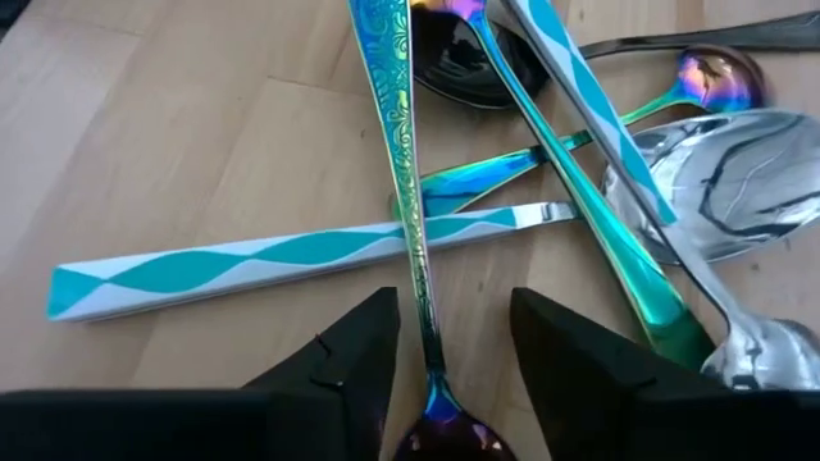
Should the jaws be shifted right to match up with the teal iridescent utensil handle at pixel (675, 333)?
Yes.
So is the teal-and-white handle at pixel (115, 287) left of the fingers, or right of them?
Easy: left.
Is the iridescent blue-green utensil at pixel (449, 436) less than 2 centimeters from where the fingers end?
No.
